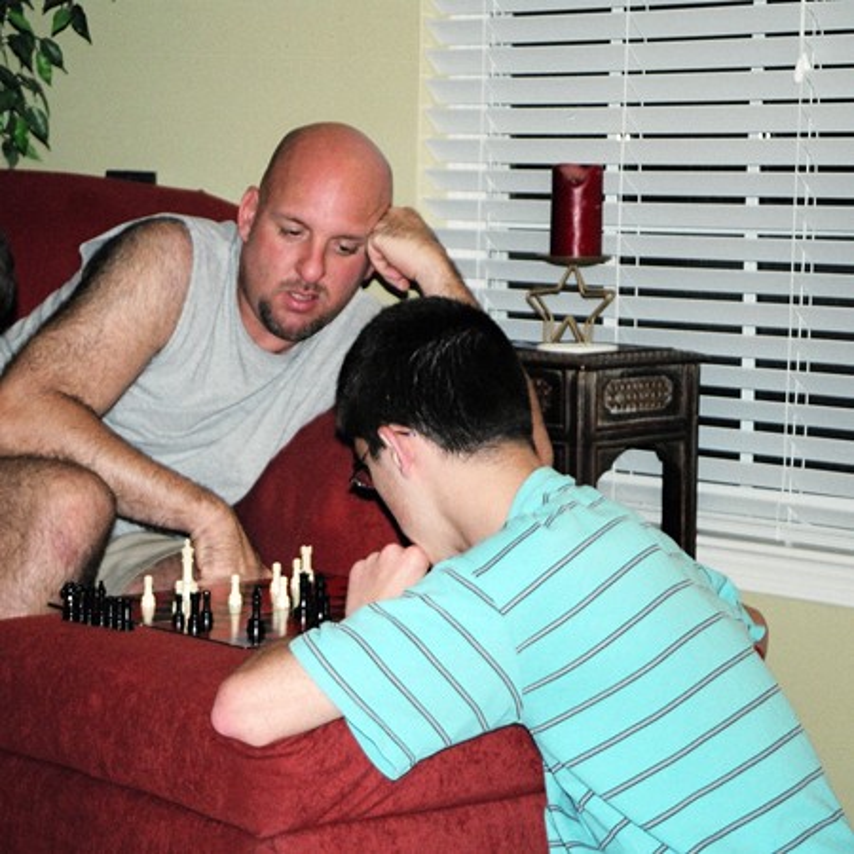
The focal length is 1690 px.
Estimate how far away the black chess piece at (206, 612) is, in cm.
206.2
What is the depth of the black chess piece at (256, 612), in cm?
200.6
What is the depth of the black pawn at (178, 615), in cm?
207.0
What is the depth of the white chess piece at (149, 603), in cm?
213.7
